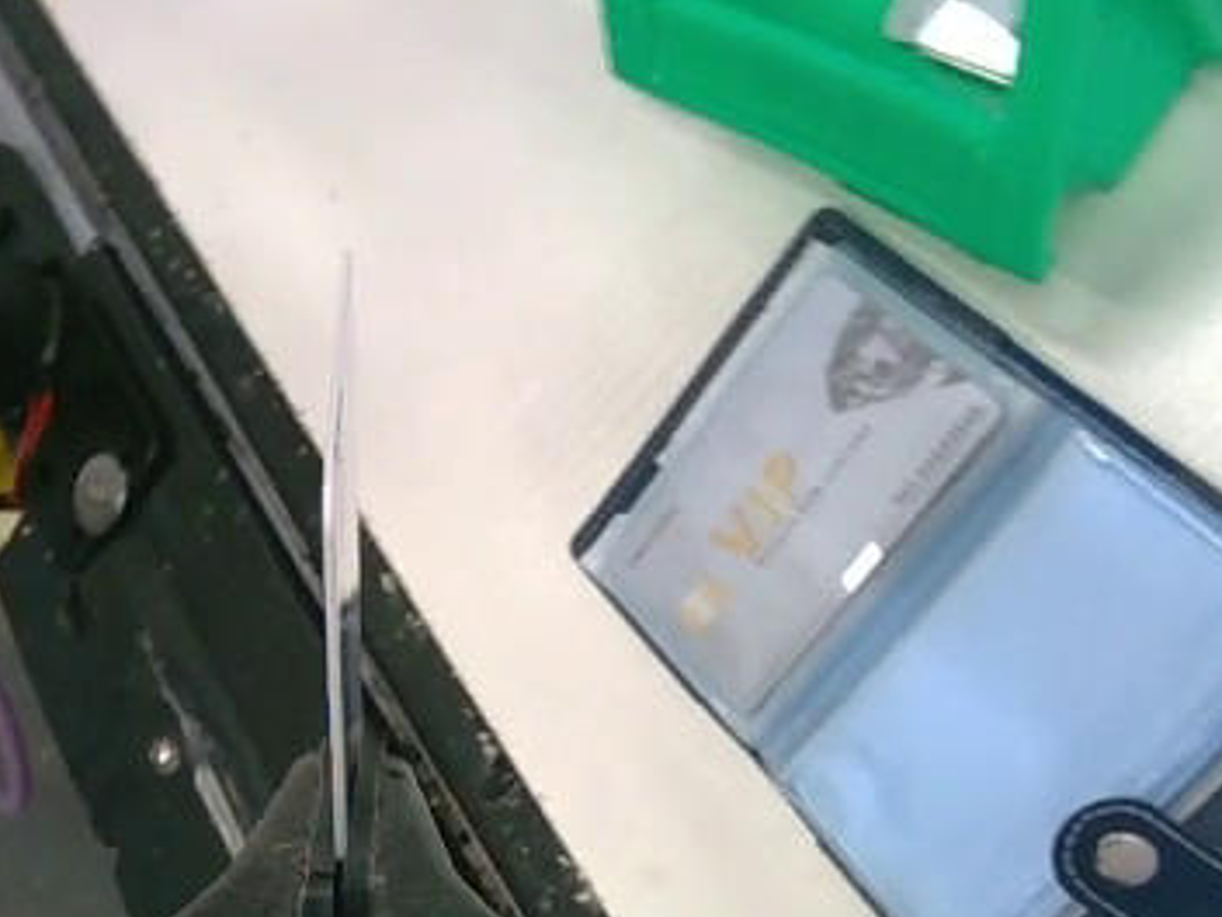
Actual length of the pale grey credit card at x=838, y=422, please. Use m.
0.089m
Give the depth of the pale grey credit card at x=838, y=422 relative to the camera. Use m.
0.294m
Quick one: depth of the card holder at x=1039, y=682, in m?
0.259m
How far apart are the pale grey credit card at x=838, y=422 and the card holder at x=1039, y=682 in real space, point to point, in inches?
2.8in
